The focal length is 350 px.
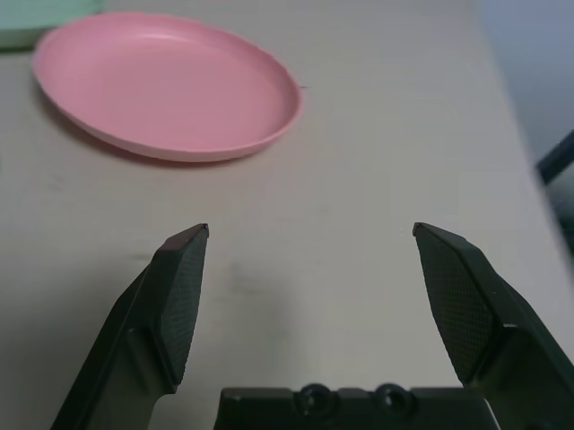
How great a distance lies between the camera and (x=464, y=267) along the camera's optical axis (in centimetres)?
9.2

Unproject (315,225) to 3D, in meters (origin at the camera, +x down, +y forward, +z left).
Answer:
(0.007, 0.240, -0.022)

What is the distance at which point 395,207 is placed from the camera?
0.27m

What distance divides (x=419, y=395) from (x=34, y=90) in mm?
306

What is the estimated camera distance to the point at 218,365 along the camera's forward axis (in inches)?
6.55

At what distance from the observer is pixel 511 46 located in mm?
750

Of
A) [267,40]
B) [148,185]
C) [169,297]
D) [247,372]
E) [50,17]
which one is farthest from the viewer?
[267,40]

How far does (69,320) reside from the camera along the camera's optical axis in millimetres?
162

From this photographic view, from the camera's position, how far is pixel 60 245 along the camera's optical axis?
0.18m

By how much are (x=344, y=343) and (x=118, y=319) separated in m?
0.14

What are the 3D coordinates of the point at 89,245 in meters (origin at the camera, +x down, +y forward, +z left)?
(0.016, 0.189, 0.104)

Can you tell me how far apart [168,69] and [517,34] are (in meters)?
0.78

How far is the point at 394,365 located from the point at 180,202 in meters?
0.16

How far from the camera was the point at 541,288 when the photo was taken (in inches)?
10.12

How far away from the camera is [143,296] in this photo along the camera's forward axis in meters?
0.09

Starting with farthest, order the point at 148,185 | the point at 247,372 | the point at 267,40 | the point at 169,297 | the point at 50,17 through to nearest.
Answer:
1. the point at 267,40
2. the point at 50,17
3. the point at 148,185
4. the point at 247,372
5. the point at 169,297

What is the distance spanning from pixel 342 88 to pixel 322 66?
44 mm

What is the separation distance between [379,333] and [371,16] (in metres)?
0.55

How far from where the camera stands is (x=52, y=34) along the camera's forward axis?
25.5 centimetres

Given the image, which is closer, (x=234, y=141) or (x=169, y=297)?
(x=169, y=297)

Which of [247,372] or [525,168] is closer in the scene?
[247,372]

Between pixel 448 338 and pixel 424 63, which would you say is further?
pixel 424 63

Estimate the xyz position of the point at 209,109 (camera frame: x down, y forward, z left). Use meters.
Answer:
(-0.085, 0.286, 0.059)
